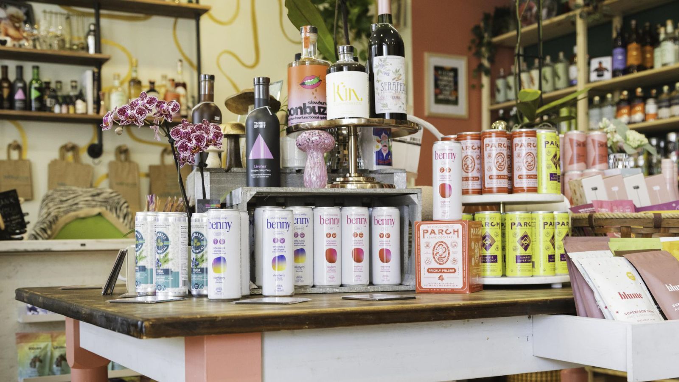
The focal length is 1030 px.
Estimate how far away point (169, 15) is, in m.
4.57
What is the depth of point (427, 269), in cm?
197.4
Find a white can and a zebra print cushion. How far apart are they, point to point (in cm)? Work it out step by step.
White can: at (223, 254), depth ≈ 180.1 cm
Zebra print cushion: at (76, 204), depth ≈ 375.3 cm
Gap across the image ≈ 76.0 cm
Depth gap = 375.3 - 180.1 = 195.2 cm
Straight-line distance = √(gap across the image² + depth gap²) = √(76.0² + 195.2²) = 209.5 cm
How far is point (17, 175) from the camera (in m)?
4.25
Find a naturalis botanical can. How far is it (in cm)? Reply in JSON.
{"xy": [172, 254], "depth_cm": 187.9}
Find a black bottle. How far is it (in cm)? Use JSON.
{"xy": [263, 139], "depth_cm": 200.2}
